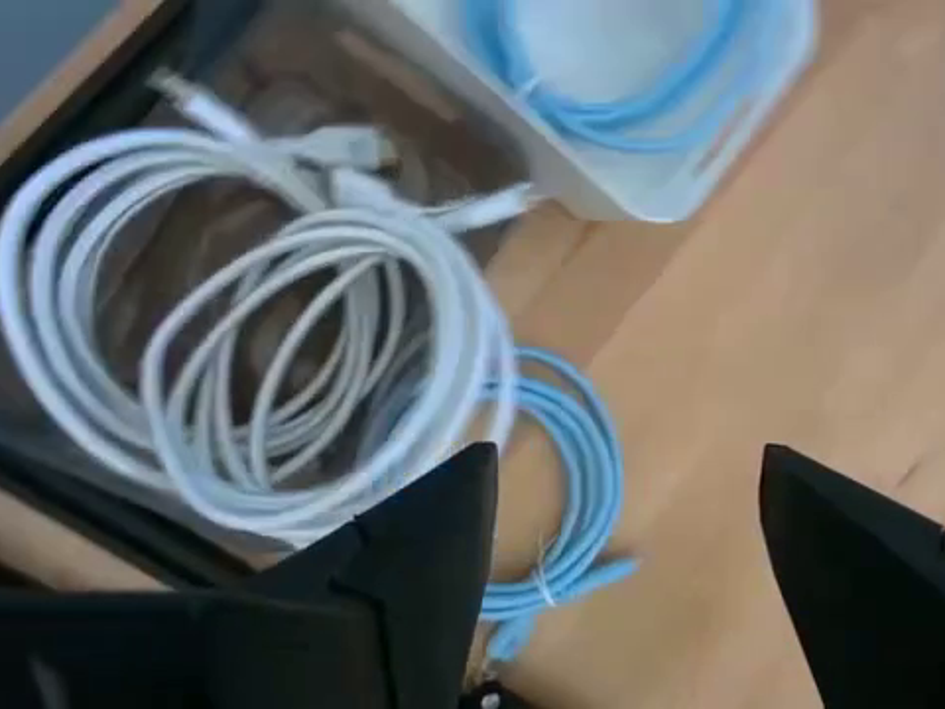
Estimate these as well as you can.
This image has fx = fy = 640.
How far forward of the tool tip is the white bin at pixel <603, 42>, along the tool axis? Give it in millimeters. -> About 289 millimeters along the axis.
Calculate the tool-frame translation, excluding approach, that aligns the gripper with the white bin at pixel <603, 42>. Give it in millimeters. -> Move the gripper 9 millimeters right and 101 millimeters up.
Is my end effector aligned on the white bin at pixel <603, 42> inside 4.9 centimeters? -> No
